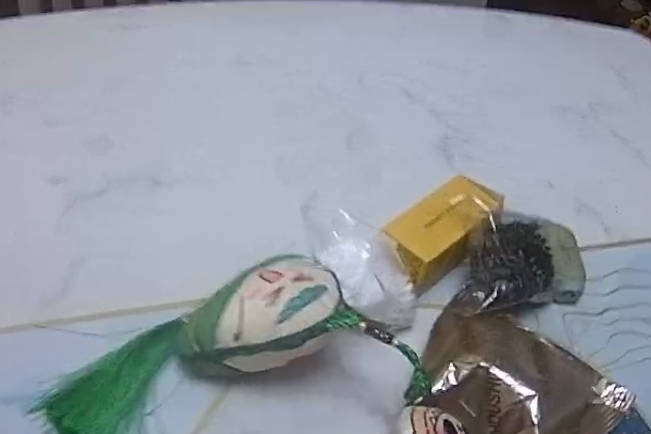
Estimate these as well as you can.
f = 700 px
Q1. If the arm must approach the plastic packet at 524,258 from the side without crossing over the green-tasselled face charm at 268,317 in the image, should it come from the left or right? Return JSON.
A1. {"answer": "right"}

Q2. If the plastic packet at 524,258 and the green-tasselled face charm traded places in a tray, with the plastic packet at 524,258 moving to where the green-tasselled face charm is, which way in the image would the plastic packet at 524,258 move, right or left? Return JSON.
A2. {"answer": "left"}

